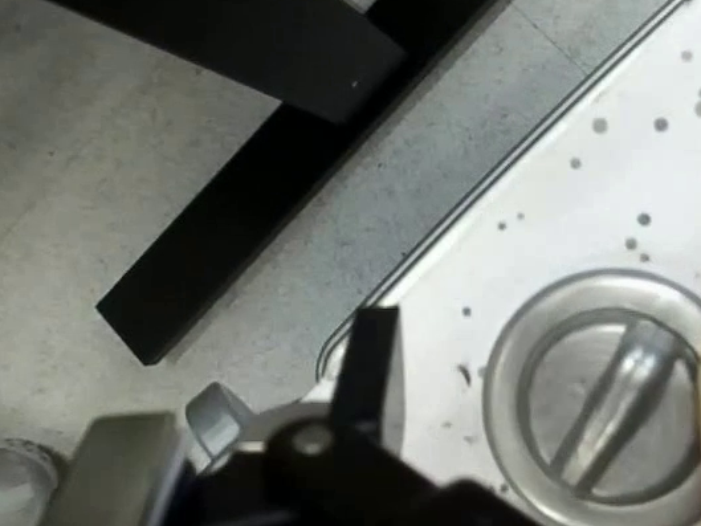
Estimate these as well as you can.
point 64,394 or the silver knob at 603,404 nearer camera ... the silver knob at 603,404
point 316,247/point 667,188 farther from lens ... point 316,247
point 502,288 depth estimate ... 19.9 centimetres
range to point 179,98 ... 87.8 centimetres
